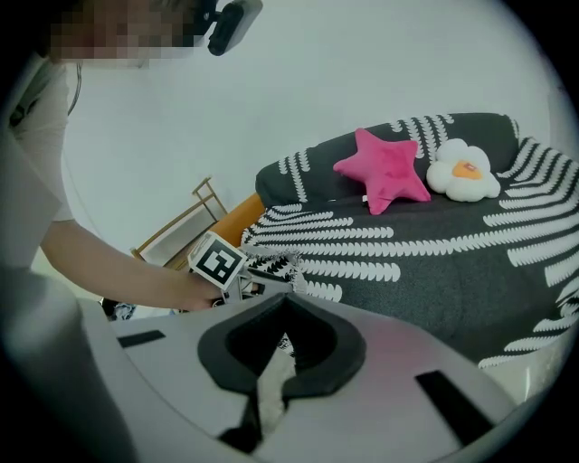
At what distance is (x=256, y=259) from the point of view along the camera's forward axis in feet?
1.617

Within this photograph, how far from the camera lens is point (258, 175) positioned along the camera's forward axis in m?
0.870

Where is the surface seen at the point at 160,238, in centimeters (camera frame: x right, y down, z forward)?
(-101.7, 8.2, 86.6)

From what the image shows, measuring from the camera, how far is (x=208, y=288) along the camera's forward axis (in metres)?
0.198

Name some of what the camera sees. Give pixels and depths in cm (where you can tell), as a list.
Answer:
- white flower pillow (464, 168)
- pink star pillow (384, 170): 38.7 cm

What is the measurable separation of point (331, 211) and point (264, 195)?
0.440 meters

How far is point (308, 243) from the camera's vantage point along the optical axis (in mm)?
459

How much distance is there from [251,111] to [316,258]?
2.880 ft

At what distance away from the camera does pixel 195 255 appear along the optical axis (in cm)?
18.5

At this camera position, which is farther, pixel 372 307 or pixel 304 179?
pixel 304 179

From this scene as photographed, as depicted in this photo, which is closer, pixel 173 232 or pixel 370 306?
pixel 370 306

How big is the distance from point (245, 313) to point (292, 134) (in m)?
0.822

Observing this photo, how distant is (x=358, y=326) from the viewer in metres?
0.056

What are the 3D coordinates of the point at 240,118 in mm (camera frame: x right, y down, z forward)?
(-298, -690, 704)

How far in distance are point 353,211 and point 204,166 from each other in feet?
4.013

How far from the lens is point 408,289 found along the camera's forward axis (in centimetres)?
21.2

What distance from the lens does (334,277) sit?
1.046 feet

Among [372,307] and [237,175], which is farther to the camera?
[237,175]
